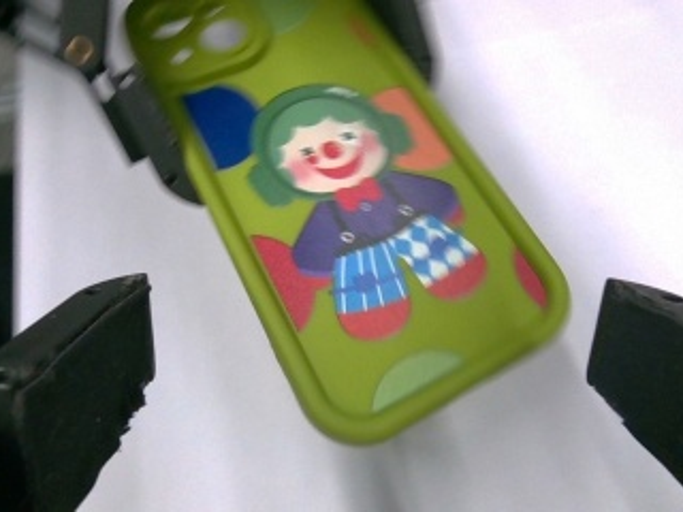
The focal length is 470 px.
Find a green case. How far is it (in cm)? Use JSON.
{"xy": [402, 274], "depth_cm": 11.9}
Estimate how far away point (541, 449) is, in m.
0.169
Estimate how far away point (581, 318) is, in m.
0.190
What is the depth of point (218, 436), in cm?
17.4
